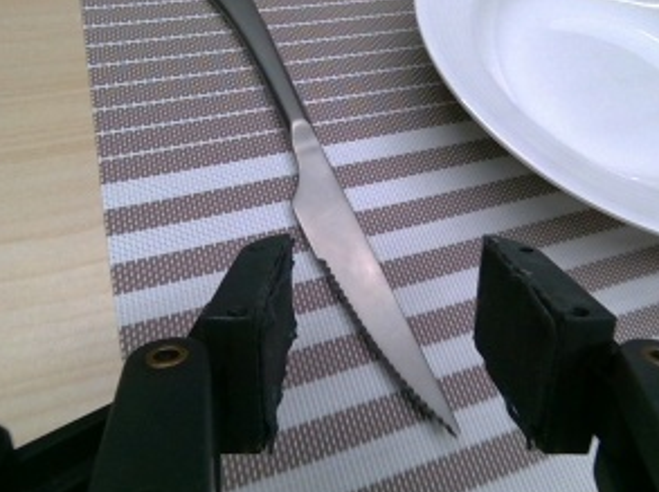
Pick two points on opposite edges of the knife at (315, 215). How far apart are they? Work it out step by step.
Real size ≈ 2.1 cm
Opposite edges: (298, 224), (346, 200)
Size in the image = √((346 − 298)² + (224 − 200)²) = 54 px
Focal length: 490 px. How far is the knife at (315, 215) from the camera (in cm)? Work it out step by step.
Depth = focal length × real size ÷ size in the image = 490 × 2.1 ÷ 54 = 19.1 cm
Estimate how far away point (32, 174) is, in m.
0.177
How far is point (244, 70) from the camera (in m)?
0.215
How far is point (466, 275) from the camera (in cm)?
18.1
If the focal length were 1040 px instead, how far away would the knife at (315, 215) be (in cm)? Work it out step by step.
Depth = focal length × real size ÷ size in the image = 1040 × 2.1 ÷ 54 = 40.4 cm
